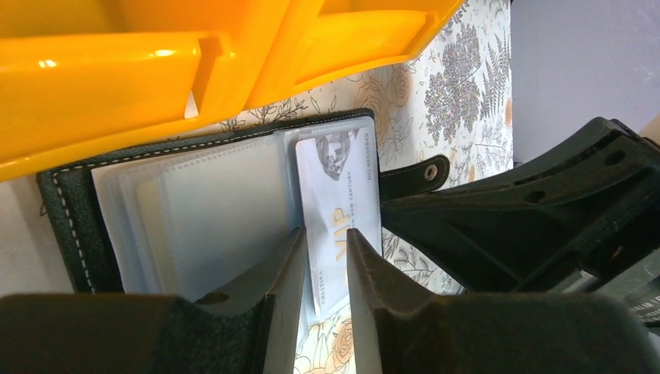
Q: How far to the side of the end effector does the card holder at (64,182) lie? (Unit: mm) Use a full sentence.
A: Compared with the fingertips, the card holder at (64,182) sits off to the side by 70 mm to the left.
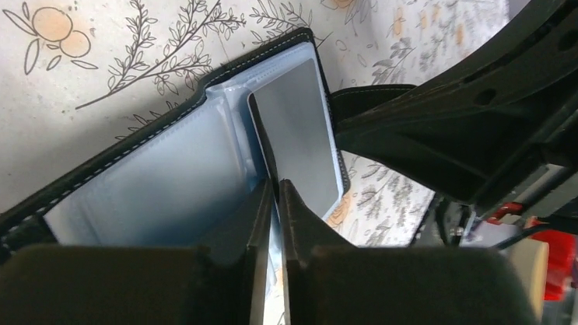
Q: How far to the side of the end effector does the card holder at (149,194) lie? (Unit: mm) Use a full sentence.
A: Compared with the fingertips, the card holder at (149,194) sits off to the side by 40 mm to the left.
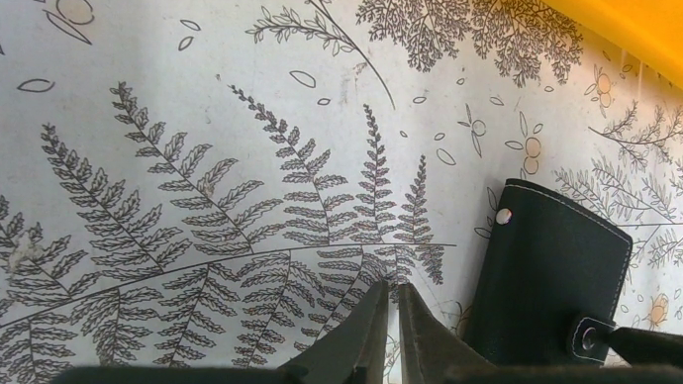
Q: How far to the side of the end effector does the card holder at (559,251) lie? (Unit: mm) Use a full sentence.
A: Compared with the fingertips, the card holder at (559,251) sits off to the side by 69 mm to the right.
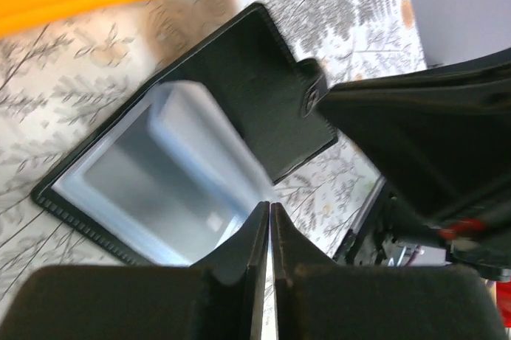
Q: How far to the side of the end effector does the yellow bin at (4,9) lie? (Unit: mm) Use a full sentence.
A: Compared with the fingertips, the yellow bin at (4,9) sits off to the side by 88 mm to the left.
